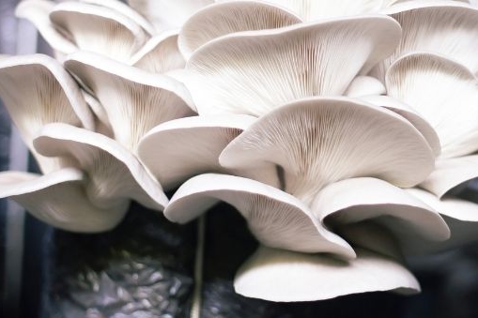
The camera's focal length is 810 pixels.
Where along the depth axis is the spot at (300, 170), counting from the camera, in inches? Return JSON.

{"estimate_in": 14.8}

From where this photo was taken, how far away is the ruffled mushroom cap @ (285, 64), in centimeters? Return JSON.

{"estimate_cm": 35.9}

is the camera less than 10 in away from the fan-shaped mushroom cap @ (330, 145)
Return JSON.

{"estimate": false}

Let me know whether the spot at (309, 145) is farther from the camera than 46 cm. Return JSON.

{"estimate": false}

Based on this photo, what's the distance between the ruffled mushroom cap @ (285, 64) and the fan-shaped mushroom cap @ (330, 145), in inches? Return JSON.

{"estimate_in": 1.6}

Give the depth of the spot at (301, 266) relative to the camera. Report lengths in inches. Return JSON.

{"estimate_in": 14.4}

